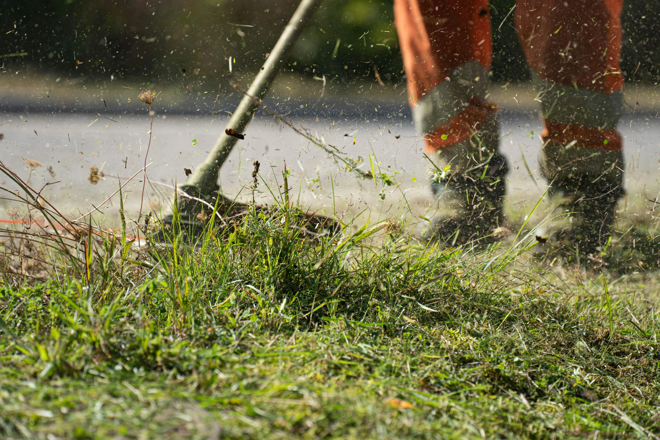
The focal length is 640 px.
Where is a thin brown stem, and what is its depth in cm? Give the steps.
Pixel: (145, 162)
Edges: (138, 220), (150, 104)
Apparent size = √((150 - 138)² + (220 - 104)²) = 117 px
Actual size ≈ 19.1 cm
Distance from the camera = focal length · actual size / apparent size = 640 · 19.1 / 117 = 104.5 cm
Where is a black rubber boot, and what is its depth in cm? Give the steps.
Pixel: (474, 202)
Edges: (451, 244), (499, 154)
Apparent size = √((499 - 451)² + (244 - 154)²) = 102 px
Actual size ≈ 21.5 cm
Distance from the camera = focal length · actual size / apparent size = 640 · 21.5 / 102 = 134.9 cm
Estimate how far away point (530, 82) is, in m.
1.445
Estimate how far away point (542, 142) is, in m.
1.403
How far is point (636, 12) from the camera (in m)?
1.458
